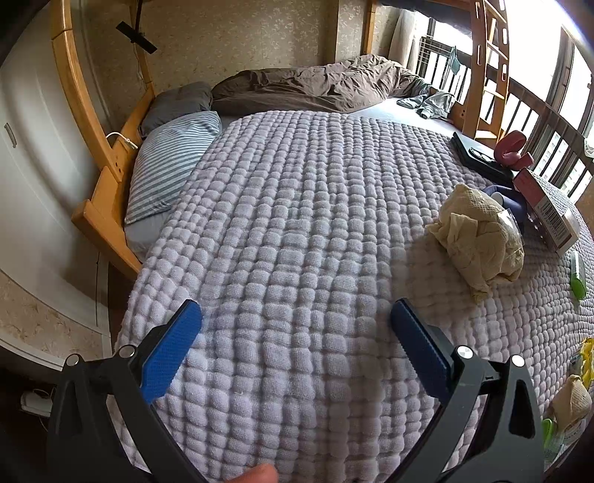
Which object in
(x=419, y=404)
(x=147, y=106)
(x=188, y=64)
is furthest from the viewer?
(x=188, y=64)

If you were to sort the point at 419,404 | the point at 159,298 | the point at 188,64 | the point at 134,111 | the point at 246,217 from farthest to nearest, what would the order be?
the point at 188,64
the point at 134,111
the point at 246,217
the point at 159,298
the point at 419,404

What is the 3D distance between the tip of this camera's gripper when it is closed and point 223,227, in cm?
6.3

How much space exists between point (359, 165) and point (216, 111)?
3.930 ft

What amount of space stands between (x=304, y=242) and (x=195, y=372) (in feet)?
0.302

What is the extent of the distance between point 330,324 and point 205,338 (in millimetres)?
62

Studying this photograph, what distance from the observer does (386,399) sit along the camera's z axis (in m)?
0.082

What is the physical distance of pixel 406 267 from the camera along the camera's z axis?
12.3 cm

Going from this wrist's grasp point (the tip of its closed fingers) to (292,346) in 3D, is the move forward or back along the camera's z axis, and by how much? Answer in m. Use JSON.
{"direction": "back", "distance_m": 0.032}

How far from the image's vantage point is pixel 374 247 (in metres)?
0.131

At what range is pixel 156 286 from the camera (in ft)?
0.369

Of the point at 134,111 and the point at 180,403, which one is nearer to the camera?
the point at 180,403

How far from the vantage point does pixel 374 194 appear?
0.157 m

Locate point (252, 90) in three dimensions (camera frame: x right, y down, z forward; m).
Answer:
(-0.258, -0.935, 1.158)

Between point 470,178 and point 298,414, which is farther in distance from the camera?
point 470,178

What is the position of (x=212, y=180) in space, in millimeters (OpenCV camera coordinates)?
(-64, -49, 165)

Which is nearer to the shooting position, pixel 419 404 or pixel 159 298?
pixel 419 404

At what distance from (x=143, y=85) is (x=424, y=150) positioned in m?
1.968

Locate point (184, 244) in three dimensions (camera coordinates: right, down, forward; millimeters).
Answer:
(-68, 1, 130)

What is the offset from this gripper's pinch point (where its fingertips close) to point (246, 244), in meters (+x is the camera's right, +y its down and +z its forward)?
(-0.028, -0.034, 0.001)

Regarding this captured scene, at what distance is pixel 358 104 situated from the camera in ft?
3.815

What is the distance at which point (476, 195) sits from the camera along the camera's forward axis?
10.8 cm

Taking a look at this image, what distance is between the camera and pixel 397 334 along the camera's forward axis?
0.319 feet

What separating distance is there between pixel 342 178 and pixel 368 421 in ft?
0.519

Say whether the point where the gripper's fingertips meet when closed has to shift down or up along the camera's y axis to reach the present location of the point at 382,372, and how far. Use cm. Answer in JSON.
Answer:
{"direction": "down", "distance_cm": 2.7}

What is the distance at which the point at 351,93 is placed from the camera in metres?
1.195

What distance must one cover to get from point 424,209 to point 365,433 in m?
0.150
